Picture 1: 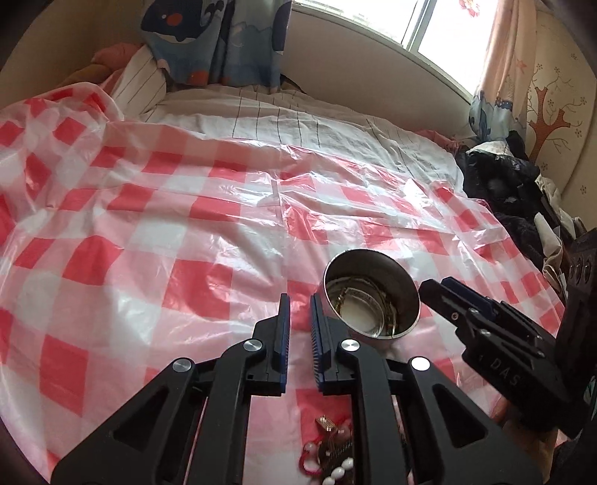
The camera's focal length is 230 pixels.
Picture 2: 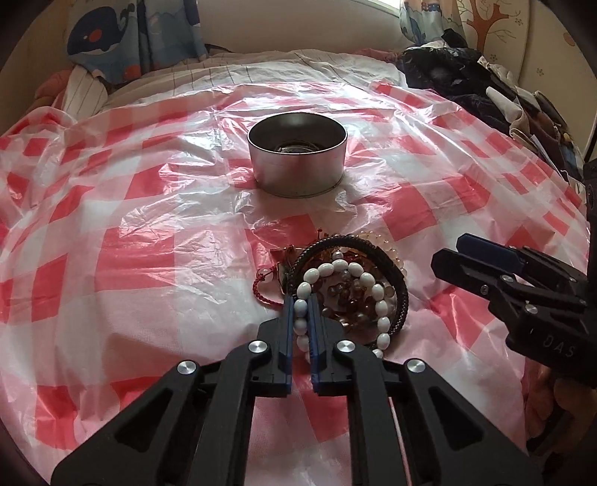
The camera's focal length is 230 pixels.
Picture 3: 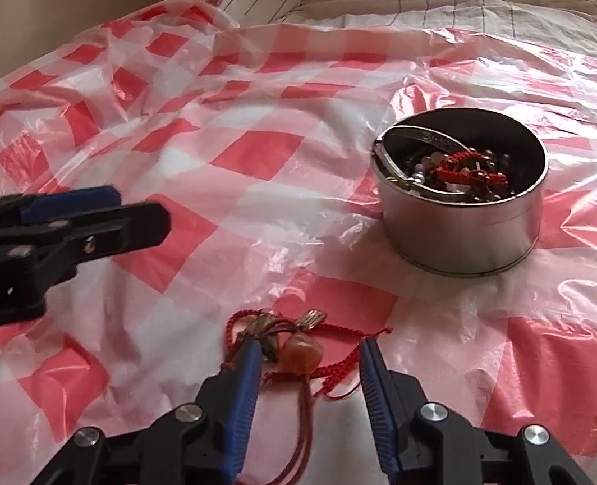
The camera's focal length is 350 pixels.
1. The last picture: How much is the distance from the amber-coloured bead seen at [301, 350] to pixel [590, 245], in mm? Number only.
162
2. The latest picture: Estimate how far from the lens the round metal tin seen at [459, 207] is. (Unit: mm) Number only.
135
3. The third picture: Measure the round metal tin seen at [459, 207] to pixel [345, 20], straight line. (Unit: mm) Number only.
579
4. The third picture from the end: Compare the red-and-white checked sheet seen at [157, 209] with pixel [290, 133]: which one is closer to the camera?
red-and-white checked sheet seen at [157, 209]
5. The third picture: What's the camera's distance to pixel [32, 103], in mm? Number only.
310
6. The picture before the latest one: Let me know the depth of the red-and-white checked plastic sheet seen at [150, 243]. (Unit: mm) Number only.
138
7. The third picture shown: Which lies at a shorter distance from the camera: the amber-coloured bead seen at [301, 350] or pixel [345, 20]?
amber-coloured bead seen at [301, 350]
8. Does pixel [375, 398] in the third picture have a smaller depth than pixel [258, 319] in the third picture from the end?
yes
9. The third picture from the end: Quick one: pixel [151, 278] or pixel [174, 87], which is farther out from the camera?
pixel [174, 87]
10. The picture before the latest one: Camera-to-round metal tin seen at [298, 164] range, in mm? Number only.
187
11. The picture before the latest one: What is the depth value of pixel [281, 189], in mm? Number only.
209
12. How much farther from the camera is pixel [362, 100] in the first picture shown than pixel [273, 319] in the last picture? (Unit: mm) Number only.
680
